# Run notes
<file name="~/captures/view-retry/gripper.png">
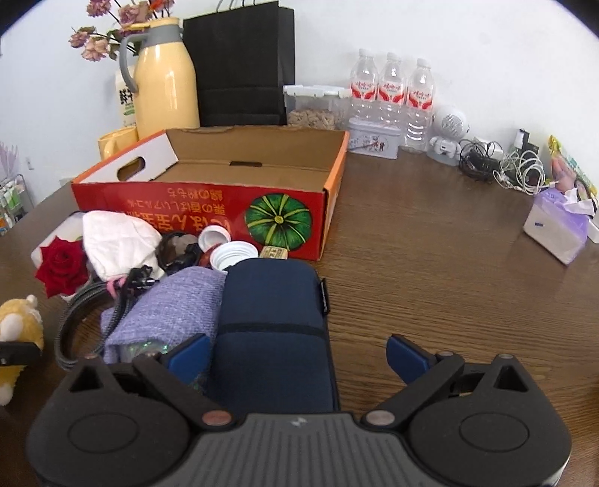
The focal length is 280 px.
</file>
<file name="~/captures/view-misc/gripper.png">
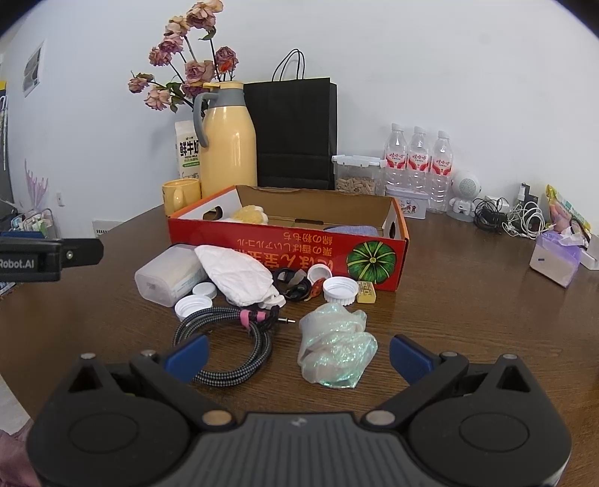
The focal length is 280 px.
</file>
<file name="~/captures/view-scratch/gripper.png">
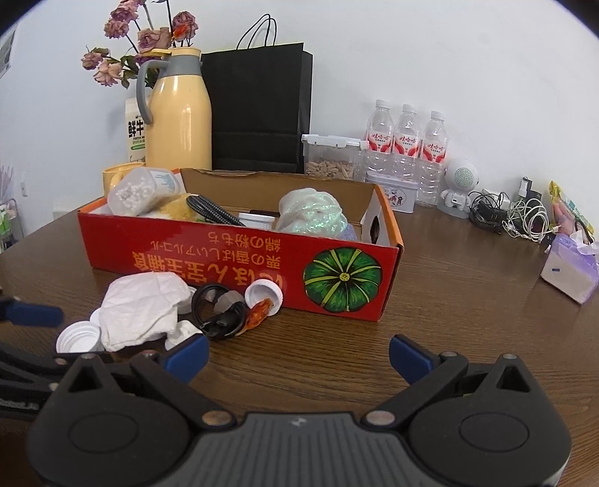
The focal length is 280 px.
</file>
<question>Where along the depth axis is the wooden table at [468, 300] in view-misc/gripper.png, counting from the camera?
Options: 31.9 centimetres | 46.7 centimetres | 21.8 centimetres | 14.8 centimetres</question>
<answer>31.9 centimetres</answer>
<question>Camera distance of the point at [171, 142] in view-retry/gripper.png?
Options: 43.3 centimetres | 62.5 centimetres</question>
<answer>43.3 centimetres</answer>
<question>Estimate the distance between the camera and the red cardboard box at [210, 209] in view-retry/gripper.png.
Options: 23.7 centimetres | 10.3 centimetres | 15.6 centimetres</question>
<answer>23.7 centimetres</answer>
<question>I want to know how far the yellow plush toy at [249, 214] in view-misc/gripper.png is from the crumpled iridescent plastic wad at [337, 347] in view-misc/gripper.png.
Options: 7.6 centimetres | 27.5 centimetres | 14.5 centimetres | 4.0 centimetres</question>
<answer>27.5 centimetres</answer>
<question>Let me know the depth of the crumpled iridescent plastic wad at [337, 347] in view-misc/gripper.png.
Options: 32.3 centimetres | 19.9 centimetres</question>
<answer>19.9 centimetres</answer>
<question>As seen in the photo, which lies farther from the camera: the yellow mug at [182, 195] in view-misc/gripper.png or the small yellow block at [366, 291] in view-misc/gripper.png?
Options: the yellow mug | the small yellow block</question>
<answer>the yellow mug</answer>
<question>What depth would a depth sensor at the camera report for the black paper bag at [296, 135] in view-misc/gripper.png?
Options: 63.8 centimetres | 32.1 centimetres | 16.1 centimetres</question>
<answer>63.8 centimetres</answer>
